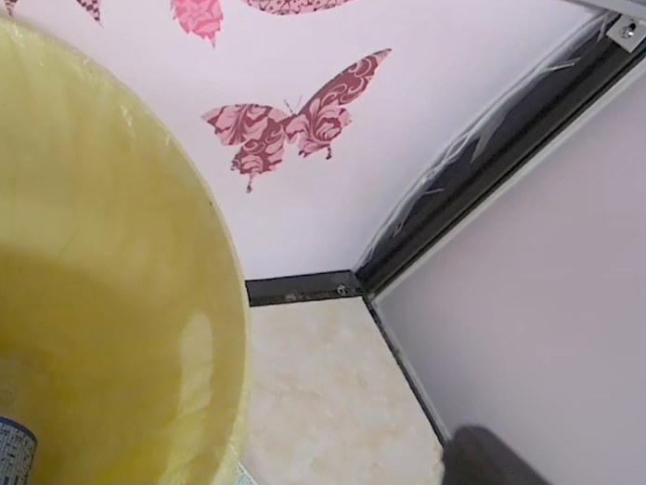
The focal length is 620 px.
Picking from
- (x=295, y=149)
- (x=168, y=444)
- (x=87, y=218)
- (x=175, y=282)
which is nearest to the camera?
(x=168, y=444)

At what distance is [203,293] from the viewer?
0.992ft

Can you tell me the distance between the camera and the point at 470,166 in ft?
2.583

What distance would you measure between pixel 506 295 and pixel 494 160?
0.453 ft

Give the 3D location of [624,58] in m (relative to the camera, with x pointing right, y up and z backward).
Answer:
(0.273, 0.169, -0.670)

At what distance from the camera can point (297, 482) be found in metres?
0.626

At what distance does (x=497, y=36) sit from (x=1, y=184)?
47.0 cm

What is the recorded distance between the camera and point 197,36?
0.433 m

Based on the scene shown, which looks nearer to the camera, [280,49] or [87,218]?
[87,218]

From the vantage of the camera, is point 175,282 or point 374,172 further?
point 374,172

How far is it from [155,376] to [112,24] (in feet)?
0.700

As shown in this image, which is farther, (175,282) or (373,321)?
(373,321)

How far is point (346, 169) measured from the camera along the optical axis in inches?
27.90

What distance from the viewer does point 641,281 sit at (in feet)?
2.292

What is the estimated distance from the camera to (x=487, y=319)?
80.1 cm

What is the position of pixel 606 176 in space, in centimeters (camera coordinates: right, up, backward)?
(26.2, 6.9, -70.6)

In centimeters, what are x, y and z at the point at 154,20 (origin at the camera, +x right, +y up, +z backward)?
(-11.2, 14.1, -40.0)

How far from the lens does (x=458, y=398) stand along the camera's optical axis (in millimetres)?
832

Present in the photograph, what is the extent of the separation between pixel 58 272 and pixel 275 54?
9.25 inches

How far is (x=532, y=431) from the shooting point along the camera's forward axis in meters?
0.779

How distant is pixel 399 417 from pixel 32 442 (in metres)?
0.453

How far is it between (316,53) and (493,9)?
17.0cm

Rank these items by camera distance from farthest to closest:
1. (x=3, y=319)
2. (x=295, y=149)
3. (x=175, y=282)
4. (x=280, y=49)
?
(x=295, y=149), (x=280, y=49), (x=3, y=319), (x=175, y=282)
